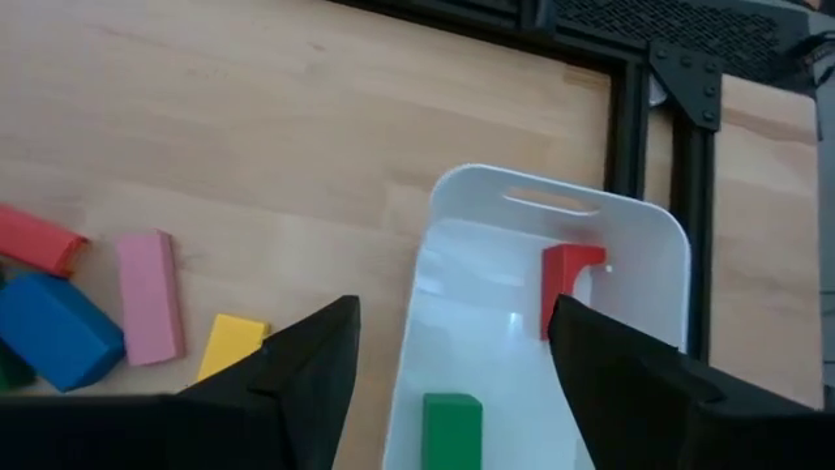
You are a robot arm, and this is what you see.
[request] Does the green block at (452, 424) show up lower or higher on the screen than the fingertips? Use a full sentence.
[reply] In the image, the green block at (452, 424) appears lower than the fingertips.
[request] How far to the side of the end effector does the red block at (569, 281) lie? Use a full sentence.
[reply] Measured sideways from the fingers, the position of the red block at (569, 281) is 8 cm to the right.
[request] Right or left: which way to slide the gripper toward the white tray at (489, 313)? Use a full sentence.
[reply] The white tray at (489, 313) is positioned to the gripper's right.
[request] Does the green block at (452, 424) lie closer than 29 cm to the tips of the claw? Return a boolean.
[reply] True
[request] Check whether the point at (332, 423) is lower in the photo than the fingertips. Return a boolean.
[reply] True.
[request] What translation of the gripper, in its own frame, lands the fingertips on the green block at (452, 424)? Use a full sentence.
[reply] In the gripper frame, the offset from the fingertips to the green block at (452, 424) is 1 cm to the right, 12 cm down and 8 cm forward.
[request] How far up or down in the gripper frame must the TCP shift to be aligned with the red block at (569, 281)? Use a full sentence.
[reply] The TCP, moving up or down in the gripper frame to center on the red block at (569, 281), needs to go 6 cm down.
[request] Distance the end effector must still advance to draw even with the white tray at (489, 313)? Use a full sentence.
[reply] Looking down the gripper's axis, the fingertips are behind the white tray at (489, 313) by 15 cm.
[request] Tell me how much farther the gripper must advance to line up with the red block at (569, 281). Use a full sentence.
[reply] Along the tool axis, the red block at (569, 281) sits beyond the tool tip by 14 cm.
